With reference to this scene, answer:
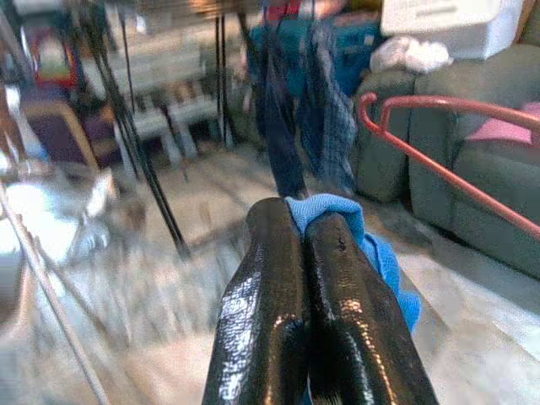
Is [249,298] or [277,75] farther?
[277,75]

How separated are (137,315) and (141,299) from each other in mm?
66

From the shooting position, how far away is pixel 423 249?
1186mm

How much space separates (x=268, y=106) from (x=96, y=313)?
2.894 ft

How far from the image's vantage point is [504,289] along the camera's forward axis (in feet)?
3.348

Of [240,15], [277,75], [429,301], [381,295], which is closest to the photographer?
[381,295]

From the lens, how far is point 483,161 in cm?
91.8

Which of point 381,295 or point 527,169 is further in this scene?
point 527,169

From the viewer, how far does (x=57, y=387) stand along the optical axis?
934 millimetres

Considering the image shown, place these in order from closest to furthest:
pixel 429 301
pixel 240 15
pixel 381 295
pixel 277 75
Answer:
pixel 381 295 < pixel 277 75 < pixel 429 301 < pixel 240 15

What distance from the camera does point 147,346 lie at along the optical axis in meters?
1.004

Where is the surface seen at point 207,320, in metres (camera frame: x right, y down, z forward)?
(-0.202, 0.364, 1.052)

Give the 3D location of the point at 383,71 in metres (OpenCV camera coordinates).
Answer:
(0.370, -0.436, 1.144)

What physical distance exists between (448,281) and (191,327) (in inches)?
31.62

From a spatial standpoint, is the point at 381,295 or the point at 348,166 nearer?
the point at 381,295

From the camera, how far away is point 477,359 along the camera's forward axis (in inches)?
34.26

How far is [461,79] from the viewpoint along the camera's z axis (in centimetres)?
97.3

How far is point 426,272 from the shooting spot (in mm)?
1101

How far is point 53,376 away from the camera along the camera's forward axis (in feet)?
3.156

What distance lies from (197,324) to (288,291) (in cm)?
106.9

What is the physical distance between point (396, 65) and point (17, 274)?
1.200 meters

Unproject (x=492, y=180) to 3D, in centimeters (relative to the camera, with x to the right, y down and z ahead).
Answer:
(58.9, -5.8, 91.6)

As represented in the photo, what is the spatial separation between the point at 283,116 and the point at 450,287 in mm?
729
